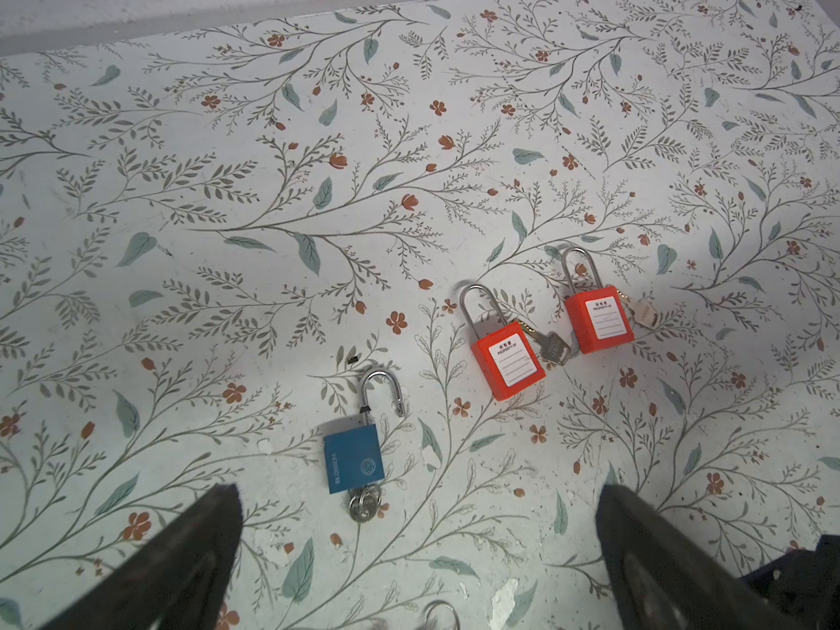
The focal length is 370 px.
If you traced a finger across the picture starting from its left side, would it hit the blue padlock seen at (352, 461) after the red padlock seen at (504, 354)?
A: no B: yes
A
If the blue padlock seen at (352, 461) is nudged a bit to the right in the camera view, does the horizontal gap between it and the red padlock seen at (504, 354) shrink?
A: yes B: no
A
